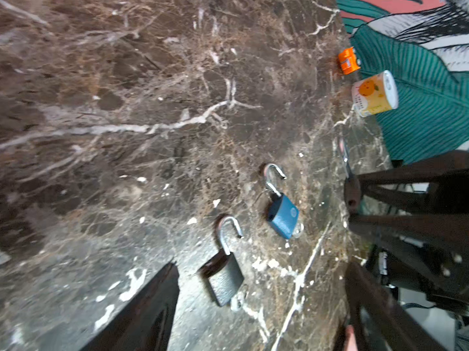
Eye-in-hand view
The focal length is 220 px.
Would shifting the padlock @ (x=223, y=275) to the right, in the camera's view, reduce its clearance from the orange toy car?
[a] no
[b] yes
[b]

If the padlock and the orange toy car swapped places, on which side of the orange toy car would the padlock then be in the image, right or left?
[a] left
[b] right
[b]

